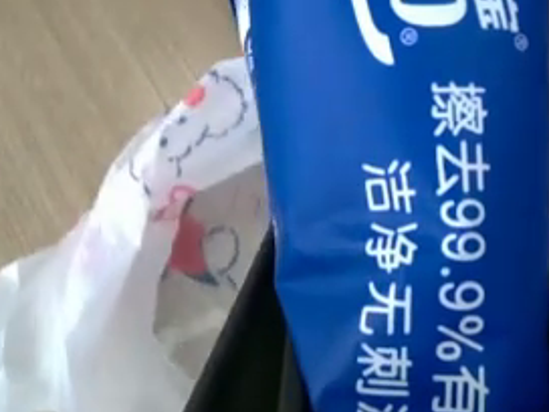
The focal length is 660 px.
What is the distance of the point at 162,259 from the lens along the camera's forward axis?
349 mm

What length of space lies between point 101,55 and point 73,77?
0.022m

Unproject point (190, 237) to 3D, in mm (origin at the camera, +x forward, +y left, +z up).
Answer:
(385, 46, -18)

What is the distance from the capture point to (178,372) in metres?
0.359

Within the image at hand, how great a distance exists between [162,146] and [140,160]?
12mm

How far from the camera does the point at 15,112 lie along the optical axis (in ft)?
1.328

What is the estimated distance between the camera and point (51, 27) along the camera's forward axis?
0.425m

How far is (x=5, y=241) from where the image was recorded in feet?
1.242

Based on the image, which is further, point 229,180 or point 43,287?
point 229,180

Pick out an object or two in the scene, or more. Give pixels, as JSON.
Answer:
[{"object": "shopping bag", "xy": [134, 360]}, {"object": "blue pack", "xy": [406, 198]}]

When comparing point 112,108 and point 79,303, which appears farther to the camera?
point 112,108

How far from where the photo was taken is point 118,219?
12.17 inches

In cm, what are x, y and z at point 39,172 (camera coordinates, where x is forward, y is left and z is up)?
(39.4, 13.0, 1.8)

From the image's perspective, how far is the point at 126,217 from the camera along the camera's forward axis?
315mm

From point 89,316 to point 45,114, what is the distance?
15.2 centimetres

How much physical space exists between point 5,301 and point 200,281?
0.358 ft

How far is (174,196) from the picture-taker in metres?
0.346
